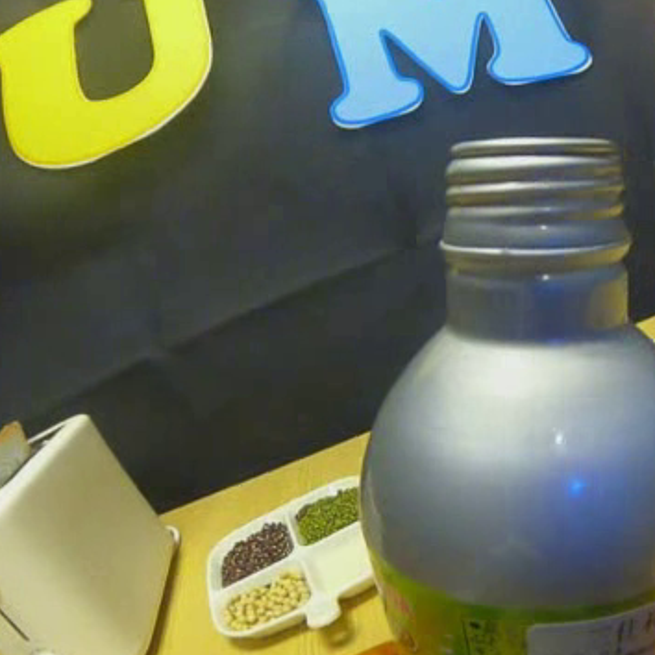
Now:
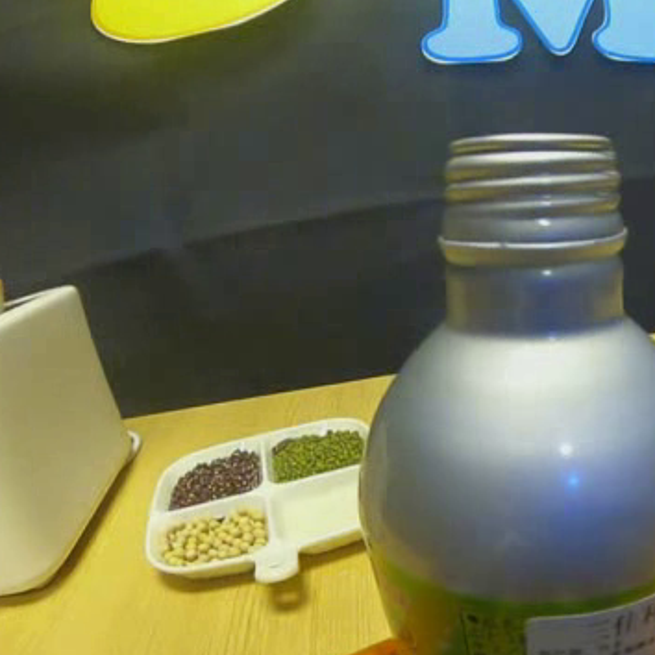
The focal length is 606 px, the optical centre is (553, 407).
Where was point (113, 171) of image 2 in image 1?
[83, 292]
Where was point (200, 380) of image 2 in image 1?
[215, 468]
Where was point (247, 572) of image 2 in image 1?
[300, 623]
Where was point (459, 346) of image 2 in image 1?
moved
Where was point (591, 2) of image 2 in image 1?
[477, 34]
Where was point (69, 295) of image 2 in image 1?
[84, 421]
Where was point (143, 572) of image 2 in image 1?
[216, 641]
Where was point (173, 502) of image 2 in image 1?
[224, 579]
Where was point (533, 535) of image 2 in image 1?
moved
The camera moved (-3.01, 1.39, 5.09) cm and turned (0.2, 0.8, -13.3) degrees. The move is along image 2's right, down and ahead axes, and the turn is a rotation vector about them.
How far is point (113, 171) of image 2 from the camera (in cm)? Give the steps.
Same point in image 1: (83, 292)
Lens distortion: too large to triangulate
Depth by eye ≈ 41.2 cm
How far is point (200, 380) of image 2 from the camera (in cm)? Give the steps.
Same point in image 1: (215, 468)
Lens distortion: too large to triangulate
Depth by eye ≈ 51.0 cm
